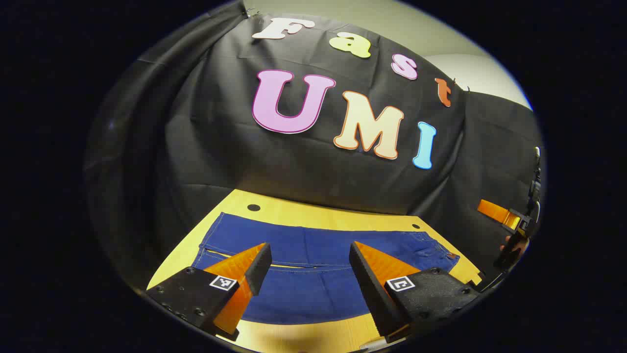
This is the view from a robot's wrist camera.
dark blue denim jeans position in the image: (313, 274)
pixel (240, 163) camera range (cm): 57.7
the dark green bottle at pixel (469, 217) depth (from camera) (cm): can't see any dark green bottle
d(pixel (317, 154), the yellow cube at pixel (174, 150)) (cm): can't see any yellow cube
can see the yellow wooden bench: yes
